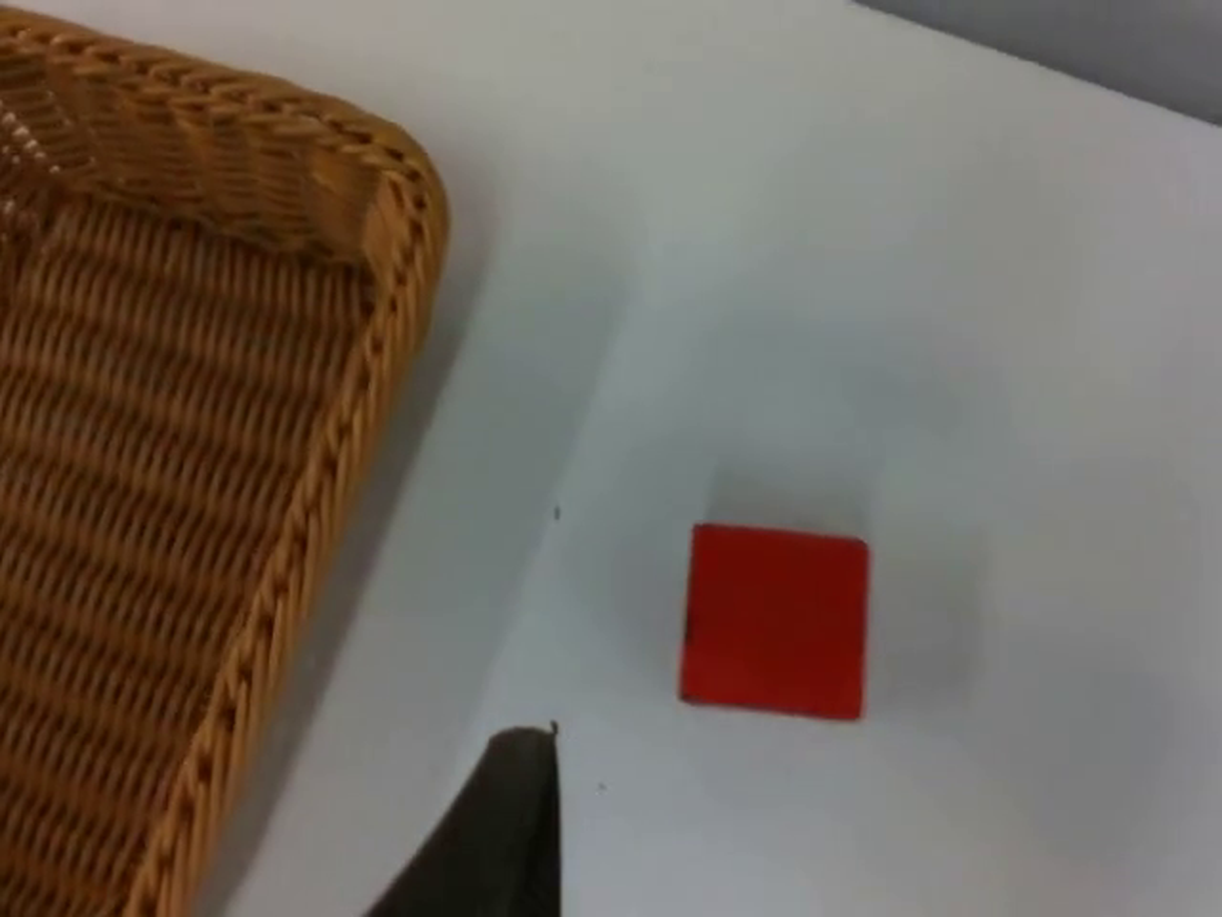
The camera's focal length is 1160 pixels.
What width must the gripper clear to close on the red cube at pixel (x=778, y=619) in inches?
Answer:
Approx. 1.9 in.
